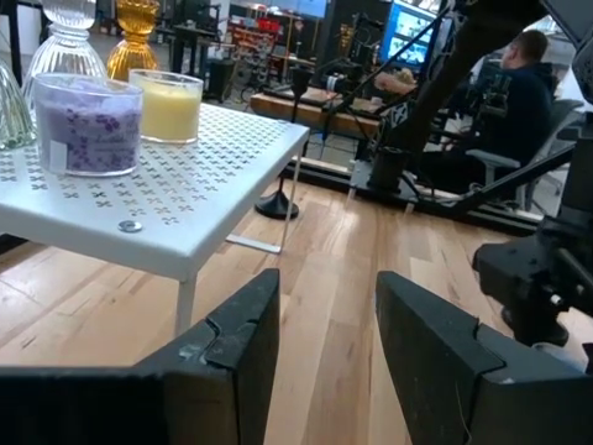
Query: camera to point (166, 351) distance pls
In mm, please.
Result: Approximately 64 mm
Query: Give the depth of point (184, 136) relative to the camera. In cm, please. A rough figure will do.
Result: Approximately 31 cm
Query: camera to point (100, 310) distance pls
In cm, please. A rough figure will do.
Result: Approximately 34 cm
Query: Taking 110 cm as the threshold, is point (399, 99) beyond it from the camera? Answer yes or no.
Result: No
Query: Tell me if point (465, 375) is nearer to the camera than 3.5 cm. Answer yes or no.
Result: No
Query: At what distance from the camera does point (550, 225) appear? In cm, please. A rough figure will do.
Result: Approximately 30 cm
